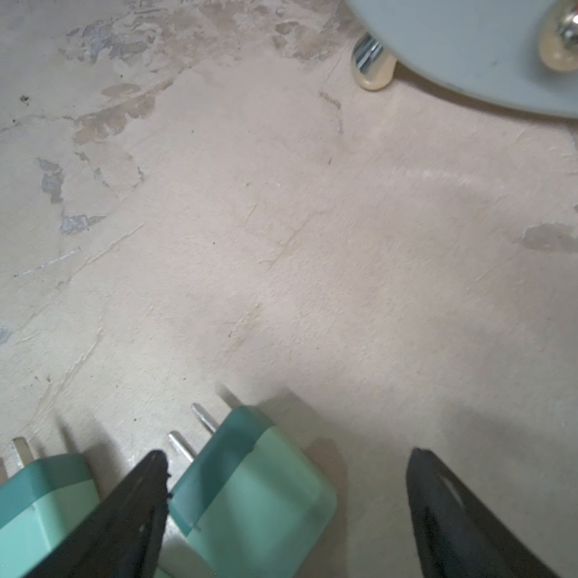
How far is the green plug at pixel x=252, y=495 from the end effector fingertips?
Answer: 0.6 in
